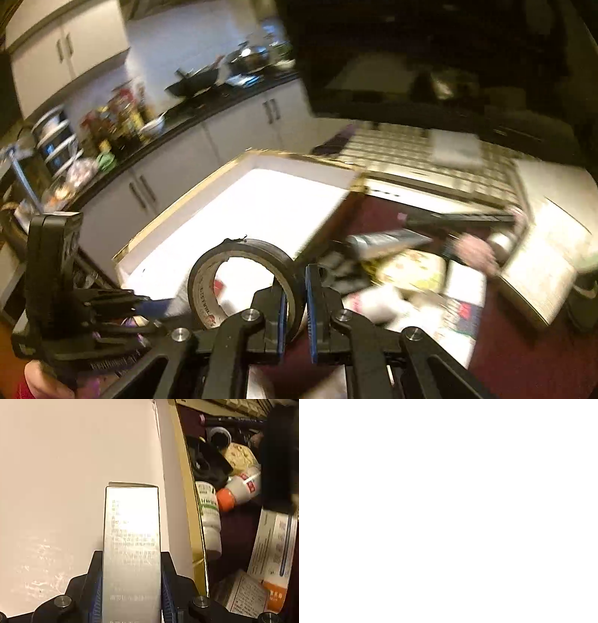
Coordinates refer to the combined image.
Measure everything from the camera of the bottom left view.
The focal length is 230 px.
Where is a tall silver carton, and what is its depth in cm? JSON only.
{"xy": [132, 559], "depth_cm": 10.3}
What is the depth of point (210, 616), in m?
0.07
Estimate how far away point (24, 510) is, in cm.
15.1
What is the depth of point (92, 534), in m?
0.16
